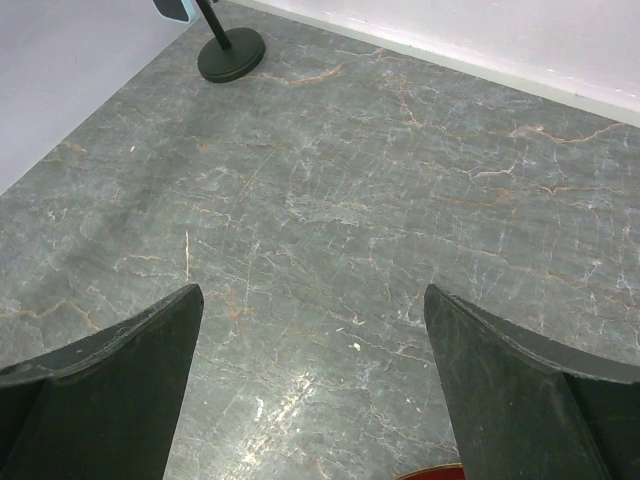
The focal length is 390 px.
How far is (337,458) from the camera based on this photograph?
325 mm

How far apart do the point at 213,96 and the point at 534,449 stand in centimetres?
61.4

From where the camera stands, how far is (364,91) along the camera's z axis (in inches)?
20.30

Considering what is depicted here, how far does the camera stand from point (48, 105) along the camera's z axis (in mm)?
670

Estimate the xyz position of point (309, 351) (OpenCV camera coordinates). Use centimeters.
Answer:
(-0.8, 10.6, 37.3)

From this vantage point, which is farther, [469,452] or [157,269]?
[157,269]

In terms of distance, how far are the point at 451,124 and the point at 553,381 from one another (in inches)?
17.04

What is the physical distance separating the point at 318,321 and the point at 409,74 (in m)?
0.343

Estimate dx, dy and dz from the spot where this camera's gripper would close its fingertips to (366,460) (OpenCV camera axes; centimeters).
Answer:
(4.2, 16.0, 17.0)

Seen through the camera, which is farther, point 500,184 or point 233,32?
point 233,32

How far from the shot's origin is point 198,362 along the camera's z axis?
39.7cm

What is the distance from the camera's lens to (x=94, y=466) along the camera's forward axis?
78mm

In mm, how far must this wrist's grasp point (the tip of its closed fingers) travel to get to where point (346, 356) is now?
232

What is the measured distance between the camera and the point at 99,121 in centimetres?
64.3

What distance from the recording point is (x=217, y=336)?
1.328ft

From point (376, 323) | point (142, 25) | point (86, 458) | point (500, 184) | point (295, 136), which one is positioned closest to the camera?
point (86, 458)

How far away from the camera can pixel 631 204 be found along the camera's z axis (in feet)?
1.181

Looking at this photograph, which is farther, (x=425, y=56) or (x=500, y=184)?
(x=425, y=56)

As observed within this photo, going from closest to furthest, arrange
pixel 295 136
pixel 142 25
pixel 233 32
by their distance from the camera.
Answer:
pixel 295 136 < pixel 233 32 < pixel 142 25

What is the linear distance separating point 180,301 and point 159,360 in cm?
2.3

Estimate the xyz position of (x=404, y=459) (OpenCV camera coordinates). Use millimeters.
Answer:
(69, 176, 312)

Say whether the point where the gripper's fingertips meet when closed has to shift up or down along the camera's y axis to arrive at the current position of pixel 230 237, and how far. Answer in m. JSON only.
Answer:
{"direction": "up", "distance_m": 0.024}

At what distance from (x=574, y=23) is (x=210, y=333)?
19.25 inches

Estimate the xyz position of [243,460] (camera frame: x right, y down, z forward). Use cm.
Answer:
(-6.6, 19.4, 34.2)

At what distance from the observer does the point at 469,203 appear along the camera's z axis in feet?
1.321

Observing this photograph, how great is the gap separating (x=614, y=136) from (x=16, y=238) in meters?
0.763

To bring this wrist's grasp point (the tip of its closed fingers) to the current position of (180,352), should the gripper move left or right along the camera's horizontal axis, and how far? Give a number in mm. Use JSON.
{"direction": "left", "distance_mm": 42}
